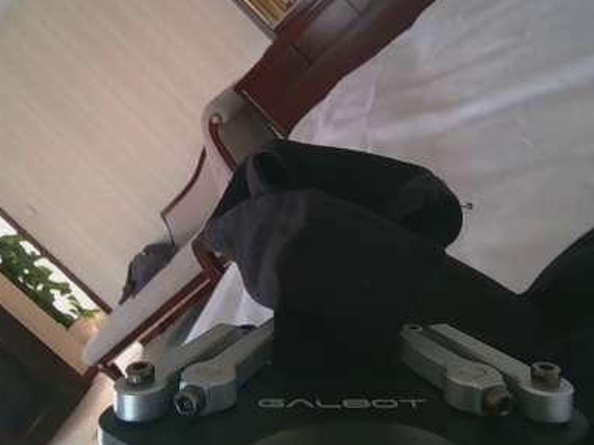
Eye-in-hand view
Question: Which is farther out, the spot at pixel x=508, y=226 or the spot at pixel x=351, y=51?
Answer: spot at pixel x=351, y=51

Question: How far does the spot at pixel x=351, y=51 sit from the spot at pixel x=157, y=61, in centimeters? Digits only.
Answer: 134

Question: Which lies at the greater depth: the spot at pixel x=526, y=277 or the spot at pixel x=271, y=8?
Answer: spot at pixel x=271, y=8

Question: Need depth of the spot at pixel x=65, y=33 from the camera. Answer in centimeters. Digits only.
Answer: 373

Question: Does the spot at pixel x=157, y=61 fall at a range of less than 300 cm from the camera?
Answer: no

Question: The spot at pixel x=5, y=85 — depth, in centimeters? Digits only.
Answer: 395

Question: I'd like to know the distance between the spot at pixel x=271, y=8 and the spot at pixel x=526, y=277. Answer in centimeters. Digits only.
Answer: 335

